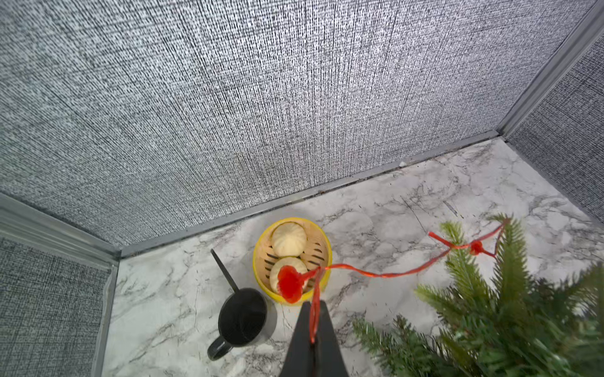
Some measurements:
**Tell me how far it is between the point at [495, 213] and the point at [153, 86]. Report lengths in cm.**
74.4 centimeters

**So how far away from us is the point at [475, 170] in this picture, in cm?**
58.4 centimeters

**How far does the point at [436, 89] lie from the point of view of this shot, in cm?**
49.2 centimeters

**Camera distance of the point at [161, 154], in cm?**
39.4 centimeters

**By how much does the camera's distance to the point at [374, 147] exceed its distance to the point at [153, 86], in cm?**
26.2 centimeters

